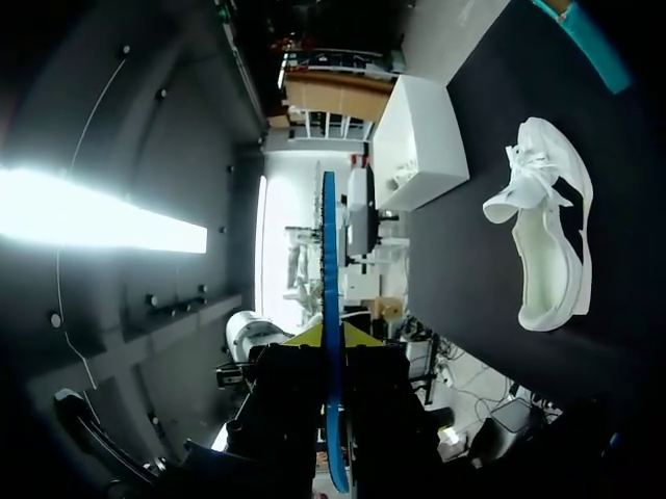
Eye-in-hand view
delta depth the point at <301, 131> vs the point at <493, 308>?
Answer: About 14.9 feet.
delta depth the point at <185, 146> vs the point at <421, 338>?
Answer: About 3.0 feet.
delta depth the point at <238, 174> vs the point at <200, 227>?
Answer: About 8.8 feet.
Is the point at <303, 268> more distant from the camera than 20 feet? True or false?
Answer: False.
